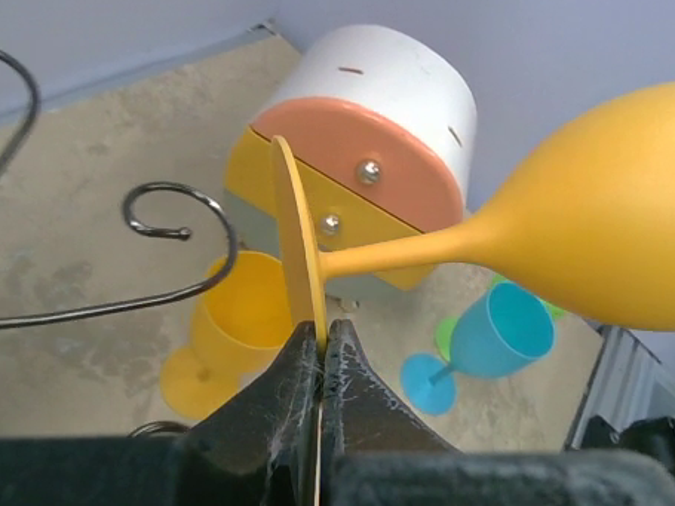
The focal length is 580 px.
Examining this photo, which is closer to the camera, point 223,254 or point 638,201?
point 638,201

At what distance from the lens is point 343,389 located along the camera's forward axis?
0.097m

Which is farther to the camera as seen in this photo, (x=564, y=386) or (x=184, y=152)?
(x=564, y=386)

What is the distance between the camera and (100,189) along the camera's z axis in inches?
24.58

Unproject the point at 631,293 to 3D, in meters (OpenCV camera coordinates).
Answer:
(0.080, 0.011, 0.155)

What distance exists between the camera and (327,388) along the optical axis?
101 millimetres

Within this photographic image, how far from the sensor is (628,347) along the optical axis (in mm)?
867

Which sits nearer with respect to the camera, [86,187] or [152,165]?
[86,187]

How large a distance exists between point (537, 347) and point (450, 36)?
478mm

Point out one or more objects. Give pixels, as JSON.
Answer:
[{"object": "wine glass", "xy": [647, 221]}]

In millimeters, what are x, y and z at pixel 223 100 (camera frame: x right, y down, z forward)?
(-156, -209, 786)

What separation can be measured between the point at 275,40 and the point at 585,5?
1.527 ft

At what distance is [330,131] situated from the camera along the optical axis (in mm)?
496

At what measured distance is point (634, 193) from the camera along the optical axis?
0.147 metres

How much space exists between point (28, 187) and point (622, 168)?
0.587m

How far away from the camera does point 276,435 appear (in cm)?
7.8

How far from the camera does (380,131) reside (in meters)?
0.483

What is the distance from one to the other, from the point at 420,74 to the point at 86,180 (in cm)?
36.8
